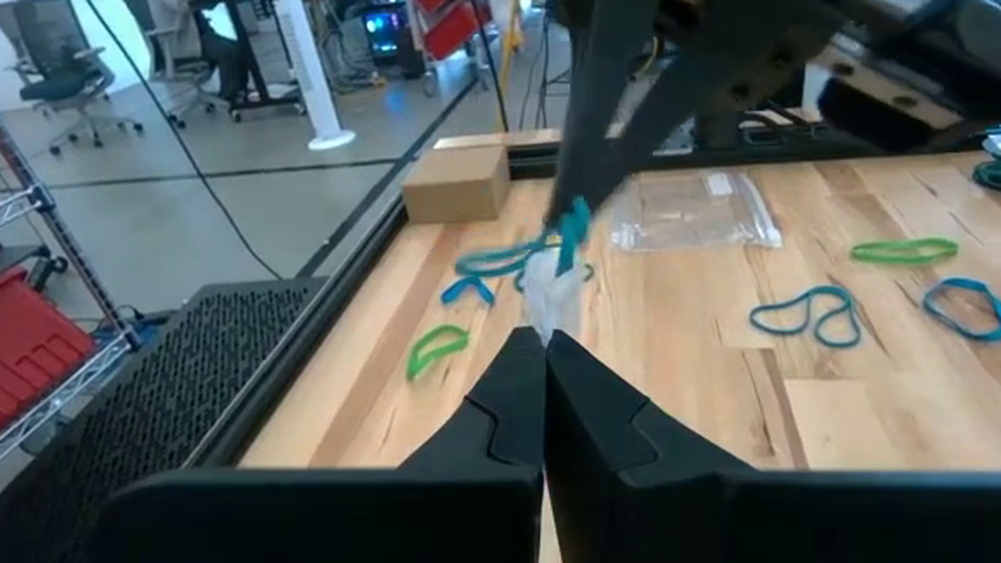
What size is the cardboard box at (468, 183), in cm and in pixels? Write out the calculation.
Physical size ≈ 12.1 cm
Edge pixels: (402, 188), (507, 181)
Size in pixels = √((507 − 402)² + (188 − 181)²) = 105 px
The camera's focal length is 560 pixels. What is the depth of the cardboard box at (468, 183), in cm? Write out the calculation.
Depth = focal length × physical size ÷ size in pixels = 560 × 12.1 ÷ 105 = 64.5 cm
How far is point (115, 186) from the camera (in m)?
3.529
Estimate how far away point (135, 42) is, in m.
3.989
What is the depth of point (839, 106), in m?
0.183
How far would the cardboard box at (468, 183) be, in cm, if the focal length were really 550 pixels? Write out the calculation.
Depth = focal length × physical size ÷ size in pixels = 550 × 12.1 ÷ 105 = 63.4 cm
